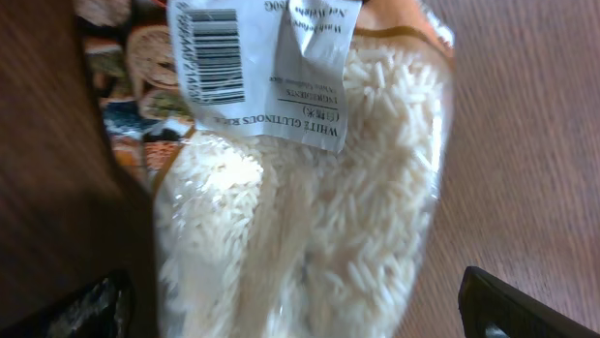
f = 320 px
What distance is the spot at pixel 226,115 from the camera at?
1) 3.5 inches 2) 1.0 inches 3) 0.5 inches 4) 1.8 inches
1) 3.5 inches
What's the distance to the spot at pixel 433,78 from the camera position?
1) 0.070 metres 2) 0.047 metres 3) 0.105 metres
1) 0.070 metres
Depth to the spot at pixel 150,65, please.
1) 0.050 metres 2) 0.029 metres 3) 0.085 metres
3) 0.085 metres
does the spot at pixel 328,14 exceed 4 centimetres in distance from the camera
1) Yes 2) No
1) Yes
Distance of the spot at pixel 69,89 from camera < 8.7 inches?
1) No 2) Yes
2) Yes
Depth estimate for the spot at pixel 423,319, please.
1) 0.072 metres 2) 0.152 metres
2) 0.152 metres
